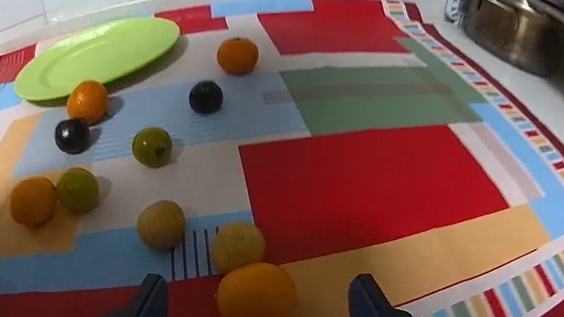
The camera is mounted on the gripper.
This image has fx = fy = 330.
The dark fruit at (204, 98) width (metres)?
Close to 0.028 m.
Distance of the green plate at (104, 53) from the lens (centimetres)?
36.3 cm or so.
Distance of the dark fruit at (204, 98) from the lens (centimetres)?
Close to 25.3 cm.
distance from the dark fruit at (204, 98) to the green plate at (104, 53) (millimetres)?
I get 216 mm.
